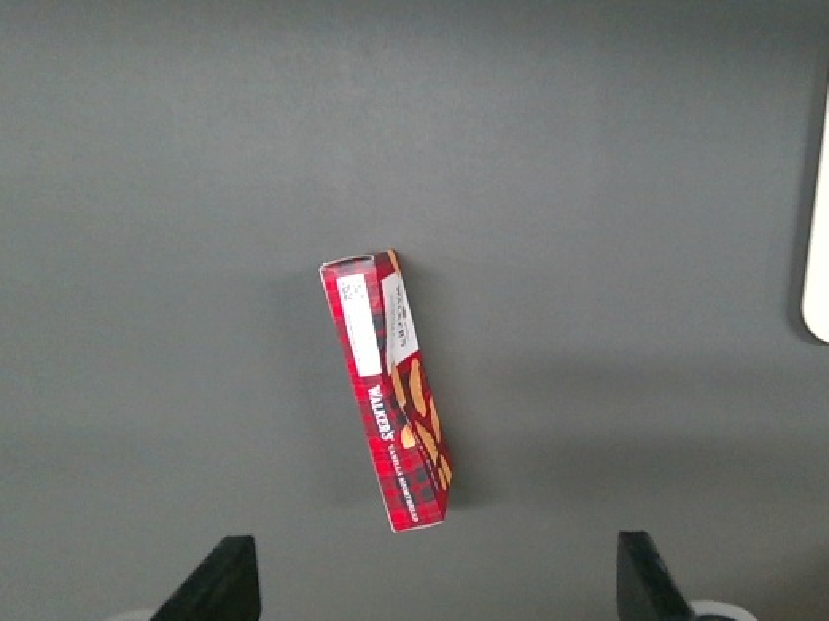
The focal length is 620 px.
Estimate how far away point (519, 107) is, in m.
0.51
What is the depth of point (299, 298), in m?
0.54
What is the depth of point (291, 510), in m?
0.58
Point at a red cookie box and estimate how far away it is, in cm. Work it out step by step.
Position in the image: (393, 387)
Opposite edges: (356, 256), (425, 526)
Size in the image = √((425 − 356)² + (526 − 256)²) = 279 px
True size ≈ 21.3 cm
Distance = focal length × true size ÷ size in the image = 620 × 21.3 ÷ 279 = 47.3 cm
